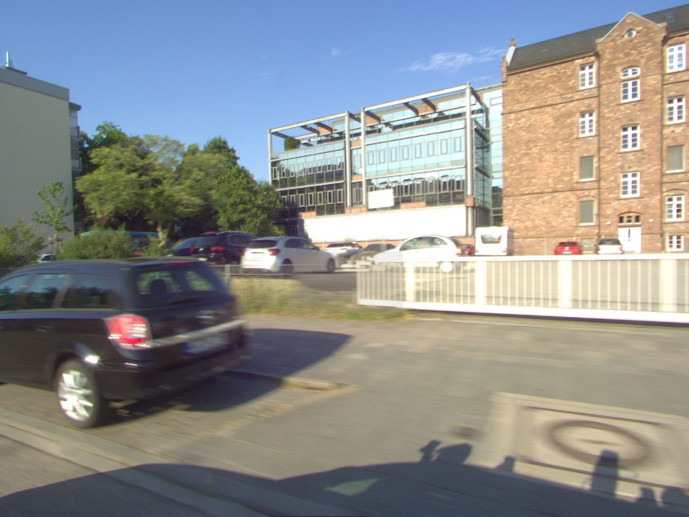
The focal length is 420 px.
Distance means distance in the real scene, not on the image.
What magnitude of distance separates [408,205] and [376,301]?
3955 cm

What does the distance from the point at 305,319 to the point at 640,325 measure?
5818 mm

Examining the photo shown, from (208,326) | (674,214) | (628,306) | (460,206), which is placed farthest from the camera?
(460,206)

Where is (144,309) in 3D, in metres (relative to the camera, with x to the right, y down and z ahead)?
(-1.73, 0.43, 3.55)

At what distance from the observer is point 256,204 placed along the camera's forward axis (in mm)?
46074

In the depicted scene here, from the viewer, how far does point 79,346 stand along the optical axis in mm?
3594

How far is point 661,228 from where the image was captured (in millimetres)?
35964

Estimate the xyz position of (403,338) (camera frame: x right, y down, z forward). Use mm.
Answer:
(927, 1218, 6755)

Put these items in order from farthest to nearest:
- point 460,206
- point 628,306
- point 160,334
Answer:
point 460,206, point 628,306, point 160,334

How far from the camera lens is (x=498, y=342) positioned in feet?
20.7

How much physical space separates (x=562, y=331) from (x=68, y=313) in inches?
268

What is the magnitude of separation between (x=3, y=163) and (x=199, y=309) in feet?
127

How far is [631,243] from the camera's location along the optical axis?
37.2 meters

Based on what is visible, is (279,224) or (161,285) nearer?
(161,285)

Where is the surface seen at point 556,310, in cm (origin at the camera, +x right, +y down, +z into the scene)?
(357, 85, 739)

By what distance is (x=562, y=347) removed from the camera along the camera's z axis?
5981mm

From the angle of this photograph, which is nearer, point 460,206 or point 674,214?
point 674,214

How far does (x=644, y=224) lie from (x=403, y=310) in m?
36.7

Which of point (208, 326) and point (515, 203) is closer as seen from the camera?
point (208, 326)

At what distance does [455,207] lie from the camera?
4413cm

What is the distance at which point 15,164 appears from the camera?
107 feet

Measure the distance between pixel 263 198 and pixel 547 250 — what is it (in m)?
30.1

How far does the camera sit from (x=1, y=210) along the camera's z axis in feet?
102
